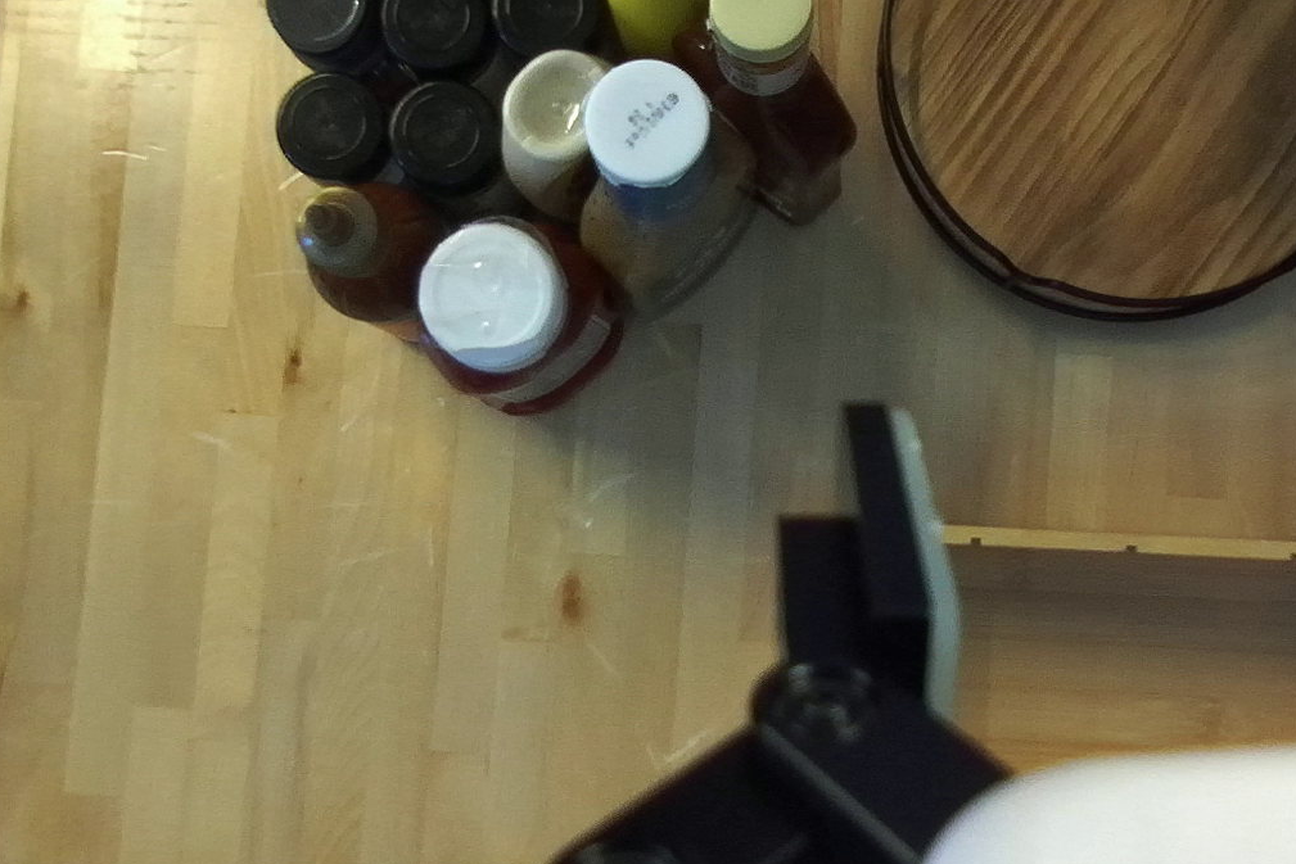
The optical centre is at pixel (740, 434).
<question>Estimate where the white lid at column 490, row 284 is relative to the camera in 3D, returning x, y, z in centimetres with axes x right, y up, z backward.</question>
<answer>(-9.2, 5.5, -49.3)</answer>
